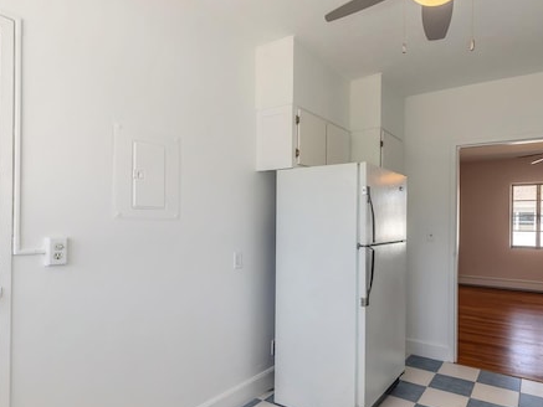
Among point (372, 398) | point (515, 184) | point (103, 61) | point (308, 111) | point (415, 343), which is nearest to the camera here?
point (103, 61)

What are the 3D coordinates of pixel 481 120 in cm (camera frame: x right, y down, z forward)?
(195, -76, 314)

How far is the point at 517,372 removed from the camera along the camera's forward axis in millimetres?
2798

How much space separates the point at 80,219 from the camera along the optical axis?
1726 millimetres

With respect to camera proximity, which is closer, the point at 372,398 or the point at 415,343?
the point at 372,398

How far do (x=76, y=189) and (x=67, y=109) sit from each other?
36 centimetres

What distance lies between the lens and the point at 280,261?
253cm

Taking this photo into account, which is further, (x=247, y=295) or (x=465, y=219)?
(x=465, y=219)

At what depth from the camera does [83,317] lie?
67.8 inches

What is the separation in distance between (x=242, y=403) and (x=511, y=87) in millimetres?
3420

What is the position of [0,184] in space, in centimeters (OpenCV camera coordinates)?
(-105, -7, 150)

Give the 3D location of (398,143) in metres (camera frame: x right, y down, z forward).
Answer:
(1.25, -0.59, 3.40)

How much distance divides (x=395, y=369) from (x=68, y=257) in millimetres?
2270

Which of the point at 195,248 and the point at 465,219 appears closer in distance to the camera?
the point at 195,248

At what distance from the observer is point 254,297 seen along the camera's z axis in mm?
2601

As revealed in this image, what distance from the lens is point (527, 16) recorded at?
2114 millimetres

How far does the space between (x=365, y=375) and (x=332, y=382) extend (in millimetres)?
226

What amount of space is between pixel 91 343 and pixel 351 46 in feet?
8.23

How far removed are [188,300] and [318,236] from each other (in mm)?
914

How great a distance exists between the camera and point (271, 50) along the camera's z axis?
2641 mm

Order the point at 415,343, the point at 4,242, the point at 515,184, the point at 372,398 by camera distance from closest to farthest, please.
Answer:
the point at 4,242, the point at 372,398, the point at 415,343, the point at 515,184

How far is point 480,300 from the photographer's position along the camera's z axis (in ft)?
18.2

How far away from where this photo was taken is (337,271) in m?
2.24
